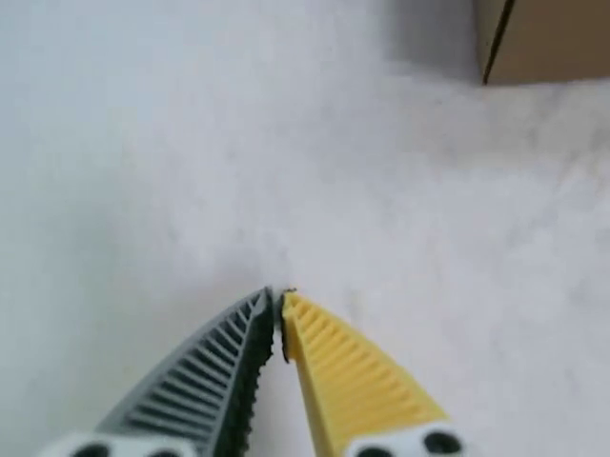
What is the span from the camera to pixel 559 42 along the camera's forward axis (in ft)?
0.476

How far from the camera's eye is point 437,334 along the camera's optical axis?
0.480ft

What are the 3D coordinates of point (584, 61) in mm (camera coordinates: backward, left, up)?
(-153, -99, 60)

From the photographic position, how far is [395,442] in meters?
0.076

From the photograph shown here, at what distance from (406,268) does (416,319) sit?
1.8cm

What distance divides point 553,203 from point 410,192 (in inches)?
1.91

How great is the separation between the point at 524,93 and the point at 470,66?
0.94 inches

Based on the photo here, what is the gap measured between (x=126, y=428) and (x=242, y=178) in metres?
0.120

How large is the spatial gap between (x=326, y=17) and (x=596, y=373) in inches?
6.92

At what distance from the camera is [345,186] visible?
171mm

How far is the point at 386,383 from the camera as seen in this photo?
93mm

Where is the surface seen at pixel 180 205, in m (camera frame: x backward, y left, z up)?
(-0.187, 0.055, 0.011)

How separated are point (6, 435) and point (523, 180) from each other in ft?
0.753

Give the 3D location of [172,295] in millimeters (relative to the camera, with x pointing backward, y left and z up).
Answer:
(-175, 54, -26)

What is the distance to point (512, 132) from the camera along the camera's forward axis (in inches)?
6.35

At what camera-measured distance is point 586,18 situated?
13.6 cm

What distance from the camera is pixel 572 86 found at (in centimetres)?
16.2

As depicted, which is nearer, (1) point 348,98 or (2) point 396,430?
(2) point 396,430

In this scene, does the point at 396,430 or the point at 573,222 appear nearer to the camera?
the point at 396,430

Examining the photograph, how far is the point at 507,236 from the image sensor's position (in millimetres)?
151

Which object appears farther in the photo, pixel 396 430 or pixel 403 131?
pixel 403 131
